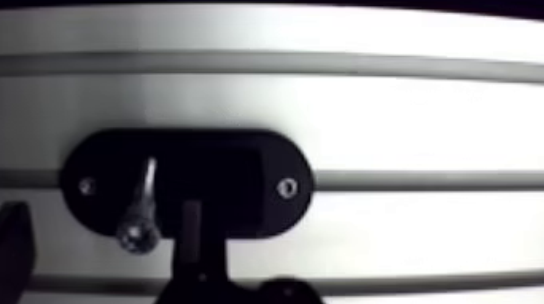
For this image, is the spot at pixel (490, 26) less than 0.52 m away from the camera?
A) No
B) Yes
B
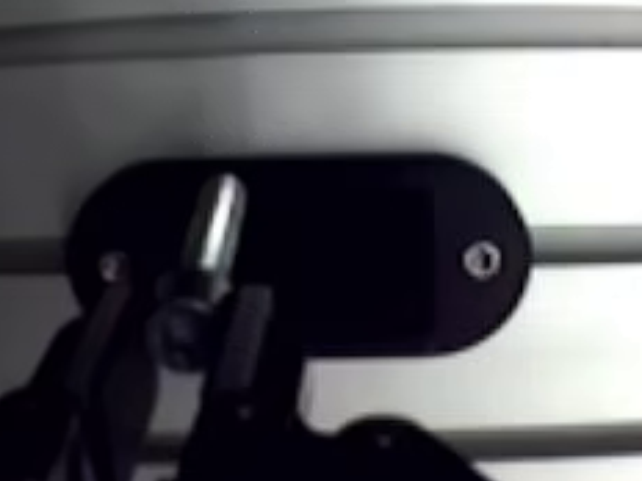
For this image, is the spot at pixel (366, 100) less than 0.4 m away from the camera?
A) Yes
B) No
A
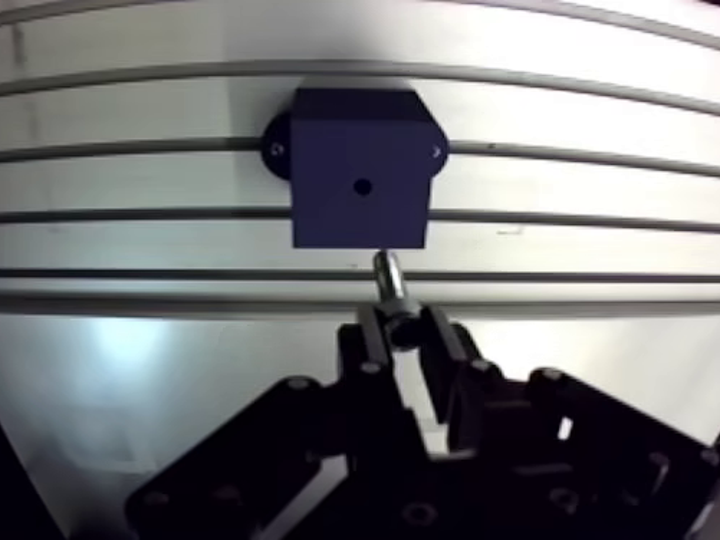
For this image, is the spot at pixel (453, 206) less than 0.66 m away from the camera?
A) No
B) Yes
B
